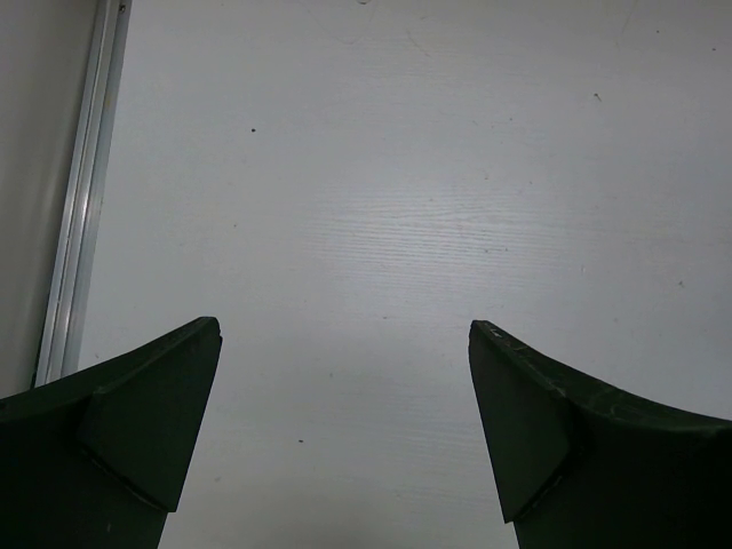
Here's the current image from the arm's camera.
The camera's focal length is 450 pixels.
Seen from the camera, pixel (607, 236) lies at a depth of 42.6 centimetres.
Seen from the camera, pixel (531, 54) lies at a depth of 45.8 centimetres.
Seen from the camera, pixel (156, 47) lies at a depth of 49.5 centimetres.
